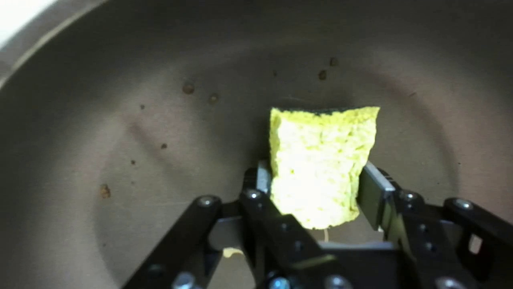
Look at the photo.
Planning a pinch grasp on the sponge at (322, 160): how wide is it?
roughly 4.5 centimeters
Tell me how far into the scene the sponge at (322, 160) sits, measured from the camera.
roughly 14.0 centimeters
